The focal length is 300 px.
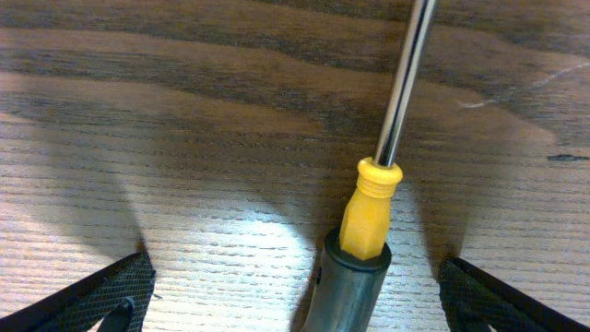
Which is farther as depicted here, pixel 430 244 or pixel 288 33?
pixel 430 244

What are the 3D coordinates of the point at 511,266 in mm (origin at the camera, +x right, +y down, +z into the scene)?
(69, 32, 96)

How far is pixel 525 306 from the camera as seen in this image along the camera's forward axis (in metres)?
0.064

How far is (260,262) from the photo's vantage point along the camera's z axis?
0.312ft

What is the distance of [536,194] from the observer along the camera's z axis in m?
0.084

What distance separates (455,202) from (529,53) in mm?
41

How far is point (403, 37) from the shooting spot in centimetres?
6.6

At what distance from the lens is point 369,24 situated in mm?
65

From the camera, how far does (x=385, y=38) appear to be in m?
0.066

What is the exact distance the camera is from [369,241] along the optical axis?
0.240 ft

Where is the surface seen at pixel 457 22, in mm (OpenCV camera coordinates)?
(35, -32, 65)

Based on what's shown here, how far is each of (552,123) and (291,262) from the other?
8.1 centimetres

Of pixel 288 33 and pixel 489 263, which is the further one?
pixel 489 263

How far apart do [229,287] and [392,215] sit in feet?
0.192

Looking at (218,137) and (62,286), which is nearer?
(218,137)

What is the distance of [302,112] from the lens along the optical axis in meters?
0.074

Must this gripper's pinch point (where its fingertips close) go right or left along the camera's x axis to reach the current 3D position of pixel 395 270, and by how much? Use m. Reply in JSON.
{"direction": "right", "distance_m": 0.033}

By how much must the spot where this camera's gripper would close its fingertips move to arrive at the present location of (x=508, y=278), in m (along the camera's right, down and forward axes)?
(0.070, 0.003, 0.002)

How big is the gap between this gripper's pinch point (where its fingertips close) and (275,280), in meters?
0.008

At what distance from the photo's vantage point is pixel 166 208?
87 mm

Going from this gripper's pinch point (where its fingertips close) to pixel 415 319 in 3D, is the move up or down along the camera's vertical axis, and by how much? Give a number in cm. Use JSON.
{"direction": "down", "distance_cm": 2.1}

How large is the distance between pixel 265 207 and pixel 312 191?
0.57 inches

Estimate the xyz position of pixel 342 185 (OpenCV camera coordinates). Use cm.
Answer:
(1.2, 0.5, 8.3)

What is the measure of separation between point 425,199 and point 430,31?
44 mm
